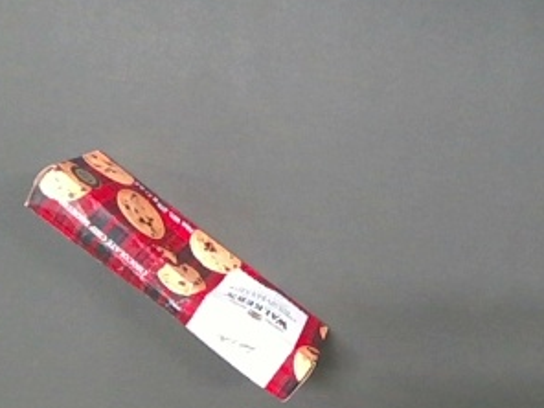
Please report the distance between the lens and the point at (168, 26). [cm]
I'd say 54.7cm.

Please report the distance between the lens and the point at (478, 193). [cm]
I'd say 55.2cm.

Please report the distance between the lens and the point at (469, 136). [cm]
I'd say 54.6cm.

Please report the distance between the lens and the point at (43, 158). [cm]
I'd say 57.3cm.

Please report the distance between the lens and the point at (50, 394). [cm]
I'd say 58.7cm.

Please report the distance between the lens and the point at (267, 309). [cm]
I'd say 52.1cm.

